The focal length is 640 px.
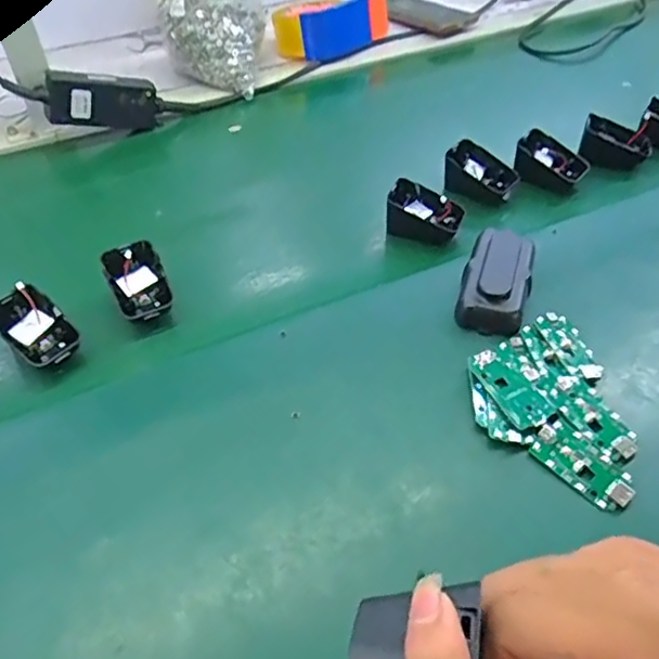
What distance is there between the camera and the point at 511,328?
1.581 feet

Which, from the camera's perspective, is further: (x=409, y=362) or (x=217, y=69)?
(x=217, y=69)

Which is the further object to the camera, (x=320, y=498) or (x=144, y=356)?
(x=144, y=356)

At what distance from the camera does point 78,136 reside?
0.757 m

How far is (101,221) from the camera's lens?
0.719 m

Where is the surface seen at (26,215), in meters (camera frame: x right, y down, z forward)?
(-0.357, -0.135, 0.750)

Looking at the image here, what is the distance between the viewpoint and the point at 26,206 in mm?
752

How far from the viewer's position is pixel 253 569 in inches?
14.42

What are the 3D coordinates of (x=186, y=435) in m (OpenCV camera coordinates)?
(-0.097, 0.072, 0.434)

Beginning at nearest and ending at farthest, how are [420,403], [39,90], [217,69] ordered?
[420,403] → [39,90] → [217,69]

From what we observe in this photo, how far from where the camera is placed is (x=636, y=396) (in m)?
0.451

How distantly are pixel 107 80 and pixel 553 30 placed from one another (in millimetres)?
665

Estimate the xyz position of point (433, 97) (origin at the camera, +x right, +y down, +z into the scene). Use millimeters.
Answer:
(163, -365, 1001)

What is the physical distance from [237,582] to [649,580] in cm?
23.9

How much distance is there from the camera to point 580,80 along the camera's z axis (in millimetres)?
901

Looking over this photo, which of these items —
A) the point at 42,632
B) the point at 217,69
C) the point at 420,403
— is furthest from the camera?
the point at 217,69

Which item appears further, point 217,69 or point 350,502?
point 217,69

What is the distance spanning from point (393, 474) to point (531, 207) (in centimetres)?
34.7

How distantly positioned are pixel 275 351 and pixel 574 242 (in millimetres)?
287

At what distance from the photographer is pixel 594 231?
0.587m

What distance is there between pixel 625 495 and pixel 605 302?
0.180 m

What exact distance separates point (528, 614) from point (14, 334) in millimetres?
419

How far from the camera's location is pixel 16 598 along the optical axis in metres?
0.363
